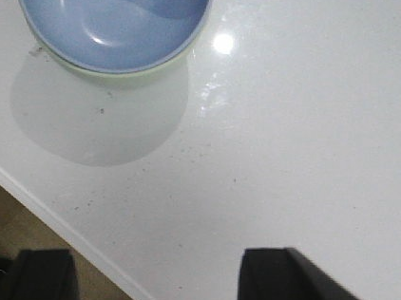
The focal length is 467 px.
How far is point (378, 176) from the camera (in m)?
0.357
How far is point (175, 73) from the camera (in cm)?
38.2
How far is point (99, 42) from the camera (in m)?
0.390
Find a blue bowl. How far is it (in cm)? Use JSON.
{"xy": [114, 0], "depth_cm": 39.6}
